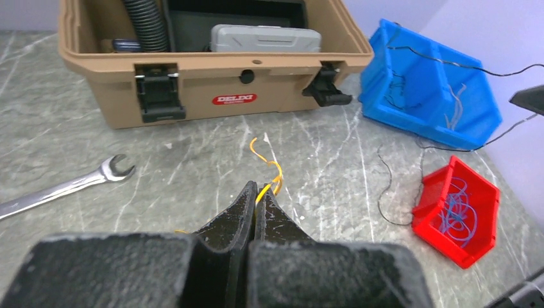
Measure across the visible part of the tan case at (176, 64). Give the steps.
Real size ~ 41.5 cm
Edge pixels: (65, 64), (367, 64)
Size in the image = 367 - 65 = 302 px
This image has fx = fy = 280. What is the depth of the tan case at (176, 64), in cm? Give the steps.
Depth = focal length * real size / size in the image = 280 * 41.5 / 302 = 38.5 cm
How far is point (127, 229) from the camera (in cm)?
39.2
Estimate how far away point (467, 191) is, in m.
0.588
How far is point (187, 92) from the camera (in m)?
0.414
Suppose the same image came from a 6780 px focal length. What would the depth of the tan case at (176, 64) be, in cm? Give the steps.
Depth = focal length * real size / size in the image = 6780 * 41.5 / 302 = 931.7 cm
